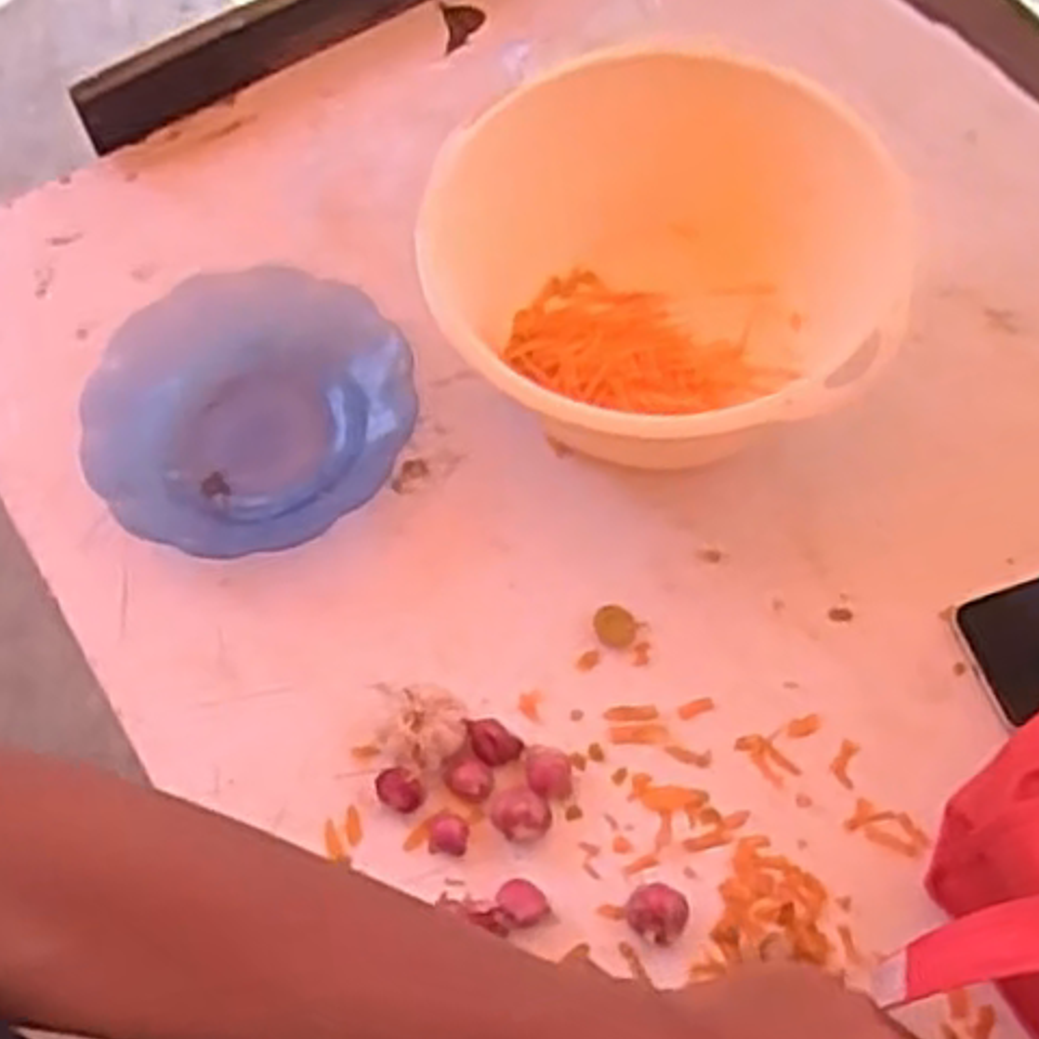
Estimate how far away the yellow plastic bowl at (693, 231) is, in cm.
75.0
